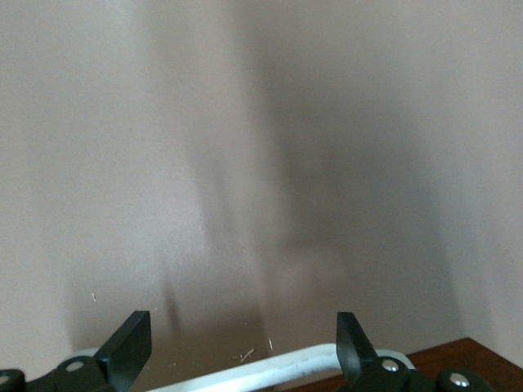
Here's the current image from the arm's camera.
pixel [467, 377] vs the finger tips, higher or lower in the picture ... lower
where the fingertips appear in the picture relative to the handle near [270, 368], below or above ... above
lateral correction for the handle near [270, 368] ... right
